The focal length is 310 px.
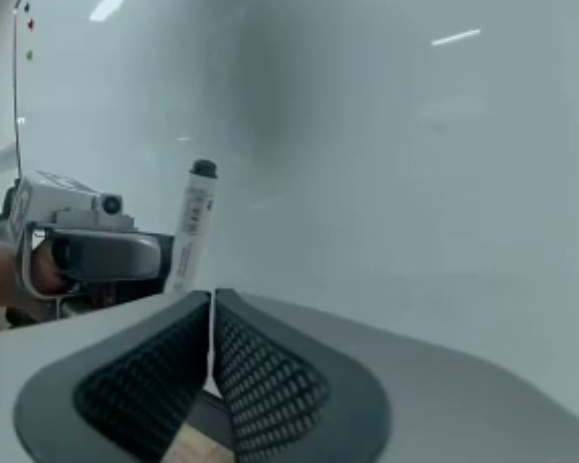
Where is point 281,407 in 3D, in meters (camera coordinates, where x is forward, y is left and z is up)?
(0.079, 0.001, -0.045)

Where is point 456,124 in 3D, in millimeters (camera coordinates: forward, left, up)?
(170, -101, 57)

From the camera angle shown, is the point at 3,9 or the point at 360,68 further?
the point at 3,9

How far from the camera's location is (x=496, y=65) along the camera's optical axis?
147 mm

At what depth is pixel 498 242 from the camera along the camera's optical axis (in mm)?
178

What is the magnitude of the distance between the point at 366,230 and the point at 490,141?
9.6cm

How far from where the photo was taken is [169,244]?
0.555 ft

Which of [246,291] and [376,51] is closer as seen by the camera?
[376,51]

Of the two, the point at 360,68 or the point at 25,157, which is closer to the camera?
the point at 360,68

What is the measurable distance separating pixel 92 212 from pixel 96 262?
0.086 meters

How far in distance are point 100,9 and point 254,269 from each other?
1.399 feet

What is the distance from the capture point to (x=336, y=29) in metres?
0.182

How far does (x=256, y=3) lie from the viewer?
20.2cm

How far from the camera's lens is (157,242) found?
0.546 feet

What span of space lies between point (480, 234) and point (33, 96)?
2.835 feet

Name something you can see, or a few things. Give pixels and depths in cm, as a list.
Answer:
- whiteboard (425,76): 16.8 cm

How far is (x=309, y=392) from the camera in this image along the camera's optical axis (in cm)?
7.0

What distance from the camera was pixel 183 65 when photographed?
0.258m
